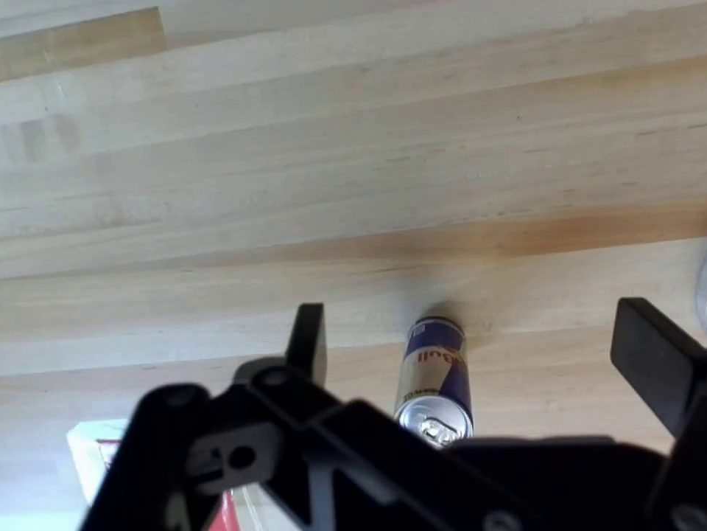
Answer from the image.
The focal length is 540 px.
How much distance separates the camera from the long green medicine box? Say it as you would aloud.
not found
Please report the distance between the lens and the can. Say it as you would aloud.
thirty-nine centimetres
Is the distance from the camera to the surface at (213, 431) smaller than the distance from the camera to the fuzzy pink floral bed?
no fuzzy pink floral bed in view
